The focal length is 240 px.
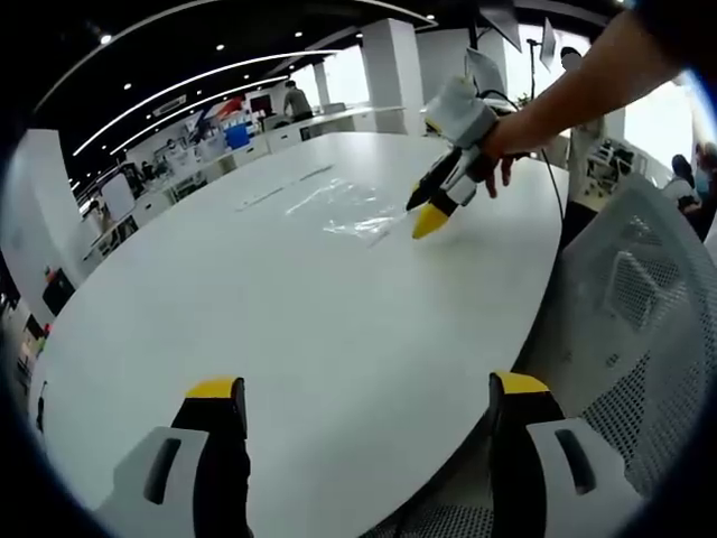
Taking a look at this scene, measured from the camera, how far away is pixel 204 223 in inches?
18.96

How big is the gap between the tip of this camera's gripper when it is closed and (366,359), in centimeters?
6.9

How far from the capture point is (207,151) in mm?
1829

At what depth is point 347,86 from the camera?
4.279 m

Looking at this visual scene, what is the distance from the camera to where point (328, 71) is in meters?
4.308

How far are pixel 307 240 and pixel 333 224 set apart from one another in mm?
50

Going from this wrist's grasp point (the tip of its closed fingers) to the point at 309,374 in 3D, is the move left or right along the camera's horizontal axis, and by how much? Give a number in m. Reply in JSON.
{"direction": "left", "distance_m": 0.045}

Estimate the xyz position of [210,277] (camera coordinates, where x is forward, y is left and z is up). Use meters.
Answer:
(0.309, 0.239, -0.012)

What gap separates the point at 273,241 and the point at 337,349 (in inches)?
8.85

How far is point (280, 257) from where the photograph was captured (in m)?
0.318

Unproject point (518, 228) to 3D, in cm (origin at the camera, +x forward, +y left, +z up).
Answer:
(29.8, -22.7, 6.2)

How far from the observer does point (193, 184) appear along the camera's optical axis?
3.136 m

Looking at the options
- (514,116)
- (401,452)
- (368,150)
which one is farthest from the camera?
(368,150)

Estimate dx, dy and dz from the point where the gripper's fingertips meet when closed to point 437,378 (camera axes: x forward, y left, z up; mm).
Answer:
(42, -59, -34)

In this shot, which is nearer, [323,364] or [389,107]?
[323,364]

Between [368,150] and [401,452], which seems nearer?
[401,452]

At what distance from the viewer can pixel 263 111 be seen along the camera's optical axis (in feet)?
13.670

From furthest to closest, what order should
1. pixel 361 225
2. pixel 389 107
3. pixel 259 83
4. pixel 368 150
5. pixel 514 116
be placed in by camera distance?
pixel 259 83 → pixel 389 107 → pixel 368 150 → pixel 361 225 → pixel 514 116

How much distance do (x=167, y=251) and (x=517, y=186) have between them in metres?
0.802

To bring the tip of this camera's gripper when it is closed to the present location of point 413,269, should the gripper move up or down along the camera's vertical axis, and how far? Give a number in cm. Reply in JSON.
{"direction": "up", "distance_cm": 5.1}

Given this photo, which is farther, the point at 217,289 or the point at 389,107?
the point at 389,107

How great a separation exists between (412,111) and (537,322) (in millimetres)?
4777

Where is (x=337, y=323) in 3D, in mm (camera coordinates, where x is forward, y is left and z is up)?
(222, 27, -51)

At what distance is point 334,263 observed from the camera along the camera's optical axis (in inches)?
11.37

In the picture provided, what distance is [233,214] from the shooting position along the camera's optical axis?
478 millimetres

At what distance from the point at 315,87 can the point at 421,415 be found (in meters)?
6.935

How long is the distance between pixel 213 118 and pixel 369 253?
659.3 centimetres
